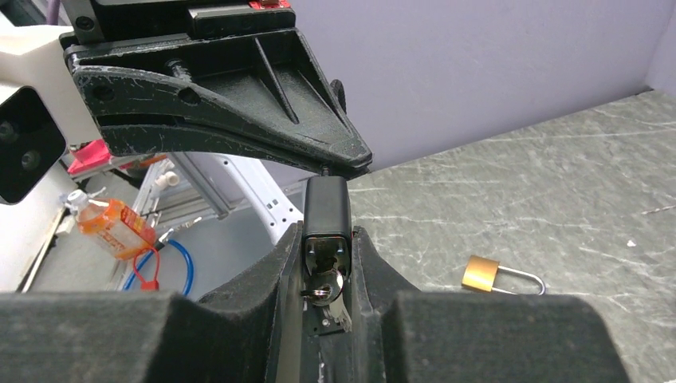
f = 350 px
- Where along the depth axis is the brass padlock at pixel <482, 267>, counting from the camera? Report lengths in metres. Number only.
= 0.548
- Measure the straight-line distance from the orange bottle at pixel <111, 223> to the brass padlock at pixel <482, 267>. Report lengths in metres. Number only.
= 0.755
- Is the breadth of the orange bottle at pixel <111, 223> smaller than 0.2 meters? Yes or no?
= yes
